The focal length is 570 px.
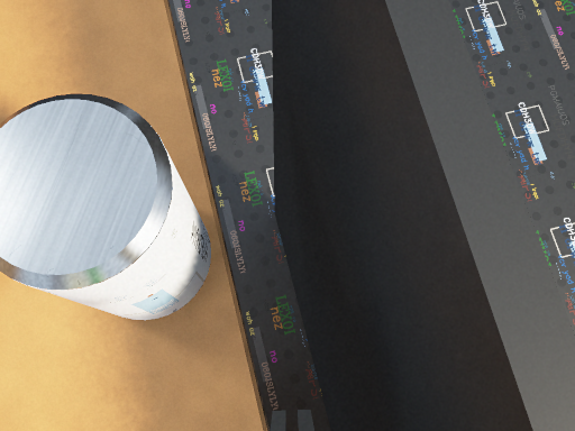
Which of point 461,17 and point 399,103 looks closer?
point 399,103

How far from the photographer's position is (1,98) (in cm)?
31.9

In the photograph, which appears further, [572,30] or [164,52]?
[572,30]

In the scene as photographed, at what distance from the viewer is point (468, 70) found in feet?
0.58

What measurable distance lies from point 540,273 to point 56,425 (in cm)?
23.1

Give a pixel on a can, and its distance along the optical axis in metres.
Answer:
[98,209], 0.178 metres

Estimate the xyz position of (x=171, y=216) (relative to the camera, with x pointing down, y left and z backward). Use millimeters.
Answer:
(0, 38, -188)

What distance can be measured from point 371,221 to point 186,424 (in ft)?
0.44

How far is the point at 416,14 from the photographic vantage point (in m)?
0.18

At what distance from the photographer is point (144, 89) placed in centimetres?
32.2

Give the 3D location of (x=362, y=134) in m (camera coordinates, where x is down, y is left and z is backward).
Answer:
(-0.036, -0.033, -0.255)

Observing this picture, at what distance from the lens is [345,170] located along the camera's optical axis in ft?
1.02

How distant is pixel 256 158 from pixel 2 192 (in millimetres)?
872

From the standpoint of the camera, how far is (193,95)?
1.07 m

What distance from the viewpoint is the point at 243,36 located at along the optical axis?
3.640 feet

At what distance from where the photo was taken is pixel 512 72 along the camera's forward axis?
1100mm

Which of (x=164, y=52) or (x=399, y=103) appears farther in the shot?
(x=164, y=52)

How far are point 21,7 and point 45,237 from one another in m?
0.22
